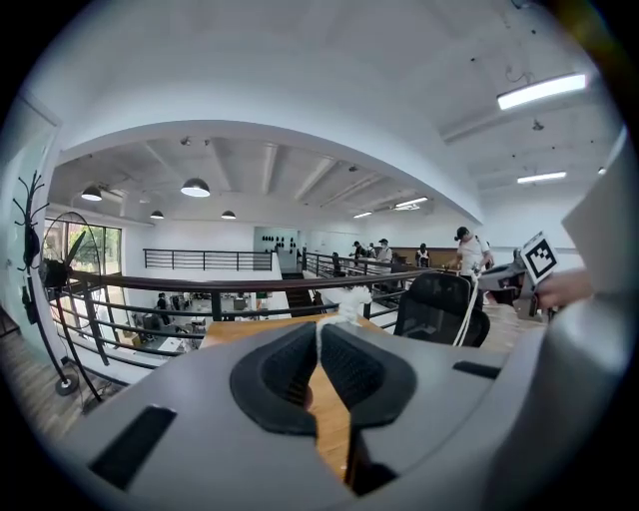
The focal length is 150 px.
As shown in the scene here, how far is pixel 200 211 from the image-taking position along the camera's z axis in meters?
4.811

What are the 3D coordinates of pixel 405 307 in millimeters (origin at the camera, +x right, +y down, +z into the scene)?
(515, 335, 779)

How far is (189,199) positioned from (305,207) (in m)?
4.761

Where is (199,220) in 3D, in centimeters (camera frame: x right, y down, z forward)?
(-462.6, -119.8, 496.1)

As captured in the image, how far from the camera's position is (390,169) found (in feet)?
4.766

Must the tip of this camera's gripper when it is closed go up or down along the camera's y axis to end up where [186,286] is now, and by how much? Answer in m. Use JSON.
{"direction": "down", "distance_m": 0.185}

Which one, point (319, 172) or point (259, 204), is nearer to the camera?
point (319, 172)

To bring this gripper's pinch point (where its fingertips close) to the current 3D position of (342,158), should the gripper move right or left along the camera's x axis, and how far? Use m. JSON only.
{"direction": "right", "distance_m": 0.241}

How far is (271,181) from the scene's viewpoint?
16.164 ft

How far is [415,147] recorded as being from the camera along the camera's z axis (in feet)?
5.431

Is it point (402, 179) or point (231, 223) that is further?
point (231, 223)

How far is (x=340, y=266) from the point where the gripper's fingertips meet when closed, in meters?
4.554

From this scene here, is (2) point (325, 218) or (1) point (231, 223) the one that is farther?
(2) point (325, 218)

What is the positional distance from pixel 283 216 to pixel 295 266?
2.347m

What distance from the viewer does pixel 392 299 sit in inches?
119.46

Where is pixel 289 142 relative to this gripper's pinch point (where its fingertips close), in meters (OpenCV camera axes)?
(-0.251, -0.978, 1.002)

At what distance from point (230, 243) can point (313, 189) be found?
3.896 meters

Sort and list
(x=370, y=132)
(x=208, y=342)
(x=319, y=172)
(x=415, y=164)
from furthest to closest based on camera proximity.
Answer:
1. (x=319, y=172)
2. (x=415, y=164)
3. (x=370, y=132)
4. (x=208, y=342)

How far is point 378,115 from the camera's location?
138.7cm

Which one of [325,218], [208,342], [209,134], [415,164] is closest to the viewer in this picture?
[208,342]

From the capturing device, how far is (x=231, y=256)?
5.606 meters

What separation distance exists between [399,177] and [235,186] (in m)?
5.471

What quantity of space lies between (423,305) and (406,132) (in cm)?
226.0

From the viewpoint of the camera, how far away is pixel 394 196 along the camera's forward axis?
503.8 cm

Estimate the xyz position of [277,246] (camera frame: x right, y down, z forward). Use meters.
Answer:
(-1.789, -0.207, 6.513)

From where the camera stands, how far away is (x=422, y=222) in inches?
188.28

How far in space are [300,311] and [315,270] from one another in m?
4.983
